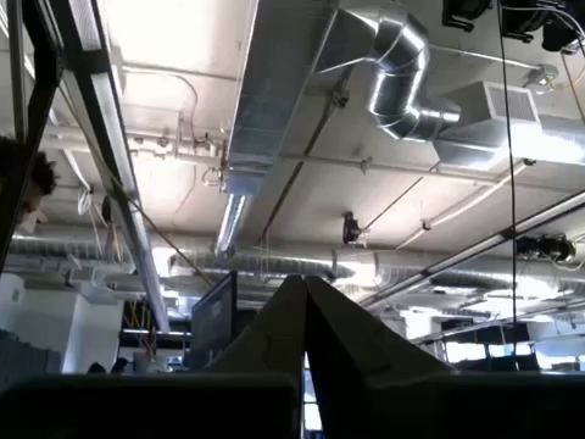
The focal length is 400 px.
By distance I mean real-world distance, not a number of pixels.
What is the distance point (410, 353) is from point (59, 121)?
3108 mm

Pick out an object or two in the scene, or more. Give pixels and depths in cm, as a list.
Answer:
- ceiling (304, 207): 351.3 cm

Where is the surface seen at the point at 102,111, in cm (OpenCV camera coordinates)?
(-85.3, -48.5, 171.9)

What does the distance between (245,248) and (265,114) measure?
1854 millimetres

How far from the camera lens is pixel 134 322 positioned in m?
4.514

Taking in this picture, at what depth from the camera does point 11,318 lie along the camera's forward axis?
398.9 cm

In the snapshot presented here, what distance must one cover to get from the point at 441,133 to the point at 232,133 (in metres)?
1.207

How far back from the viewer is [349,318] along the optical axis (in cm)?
7.8

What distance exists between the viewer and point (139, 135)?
2701 millimetres

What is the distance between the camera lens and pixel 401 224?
376.6cm

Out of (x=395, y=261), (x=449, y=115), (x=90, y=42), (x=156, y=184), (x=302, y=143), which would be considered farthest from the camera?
(x=395, y=261)

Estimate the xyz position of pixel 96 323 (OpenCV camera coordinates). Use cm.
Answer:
(-225.9, 120.3, 439.1)

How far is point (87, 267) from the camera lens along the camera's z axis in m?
3.882

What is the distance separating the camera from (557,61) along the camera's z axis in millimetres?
2275

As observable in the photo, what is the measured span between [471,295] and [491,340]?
2.300 feet

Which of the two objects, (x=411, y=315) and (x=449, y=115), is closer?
(x=449, y=115)

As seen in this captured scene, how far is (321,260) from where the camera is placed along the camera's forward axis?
3.873 metres

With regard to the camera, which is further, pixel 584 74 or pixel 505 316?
pixel 505 316
